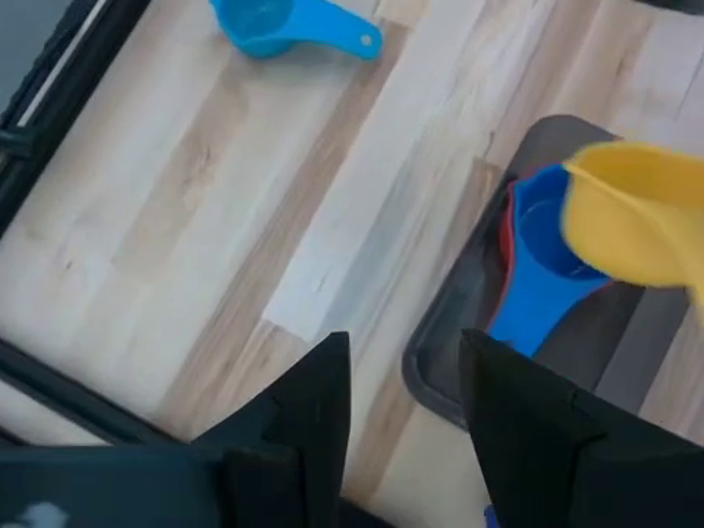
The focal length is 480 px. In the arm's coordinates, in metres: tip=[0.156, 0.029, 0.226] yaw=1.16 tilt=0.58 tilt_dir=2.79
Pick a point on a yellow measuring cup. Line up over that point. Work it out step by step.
Yellow measuring cup: pixel (646, 229)
Where the gripper would land: (388, 370)
Gap right in the image ≈ 0.104 m
Gap up in the image ≈ 0.053 m
Image right, in the arm's axes = (cos(yaw), sin(yaw)) = (cos(1.16), sin(1.16)) = (0.399, 0.917)
Image up, in the arm's axes = (-sin(yaw), cos(yaw)) = (-0.917, 0.399)
Move = gap right × image right + gap up × image up = 0.104 × (0.399, 0.917) + 0.053 × (-0.917, 0.399) = (-0.007, 0.117) m
Goal = tip + move = (0.156, 0.029) + (-0.007, 0.117) = (0.149, 0.146) m
Length of the move = √((-0.007)² + 0.117²) = 0.117 m
Already lined up (within 0.02 m)? 0.117 ≥ 0.02, so no
